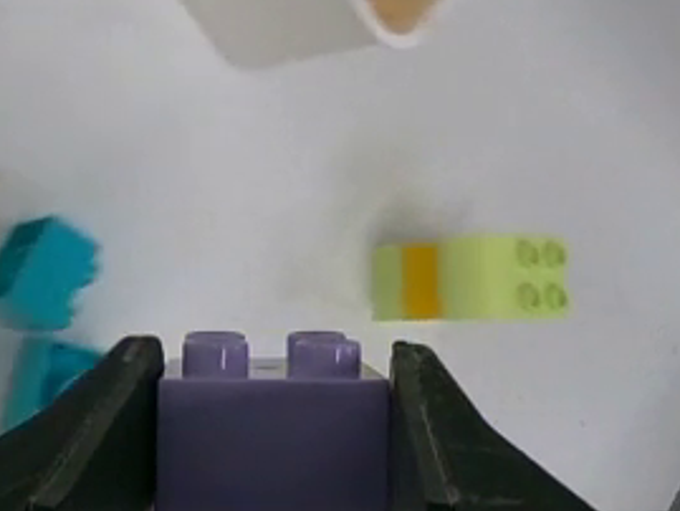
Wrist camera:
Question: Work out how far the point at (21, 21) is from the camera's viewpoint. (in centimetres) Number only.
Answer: 33.0

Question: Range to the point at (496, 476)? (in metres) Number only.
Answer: 0.093

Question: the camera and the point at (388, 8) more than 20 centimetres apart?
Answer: yes

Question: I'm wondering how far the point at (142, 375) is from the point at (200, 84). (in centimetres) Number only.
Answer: 26.3

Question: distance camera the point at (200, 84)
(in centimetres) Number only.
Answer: 37.7

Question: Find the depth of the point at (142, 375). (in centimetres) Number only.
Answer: 12.8

